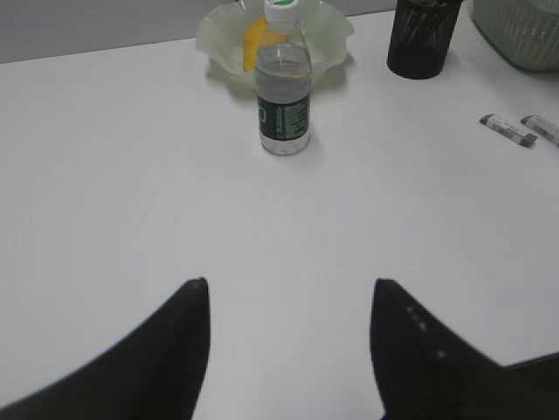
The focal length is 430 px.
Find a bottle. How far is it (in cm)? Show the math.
Pixel: (282, 57)
Opposite edges: (256, 77), (310, 77)
Size in the image = 310 - 256 = 54 px
Real size: about 5.5 cm
Depth = focal length * real size / size in the image = 430 * 5.5 / 54 = 43.8 cm
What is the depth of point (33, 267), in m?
0.405
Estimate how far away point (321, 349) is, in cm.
34.8
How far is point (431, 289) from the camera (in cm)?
38.2
